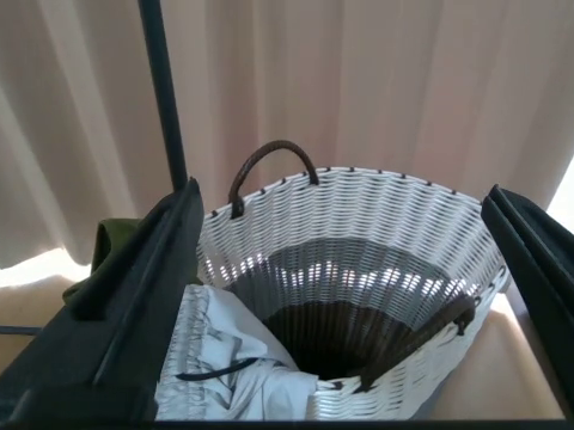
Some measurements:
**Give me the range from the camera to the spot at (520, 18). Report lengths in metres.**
About 0.59 m

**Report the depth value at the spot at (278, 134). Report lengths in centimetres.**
About 80 cm

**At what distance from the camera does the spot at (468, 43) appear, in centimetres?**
About 63 cm

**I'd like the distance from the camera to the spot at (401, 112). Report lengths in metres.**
About 0.73 m

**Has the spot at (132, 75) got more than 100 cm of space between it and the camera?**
Nope

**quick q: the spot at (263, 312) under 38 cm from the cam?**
Nope

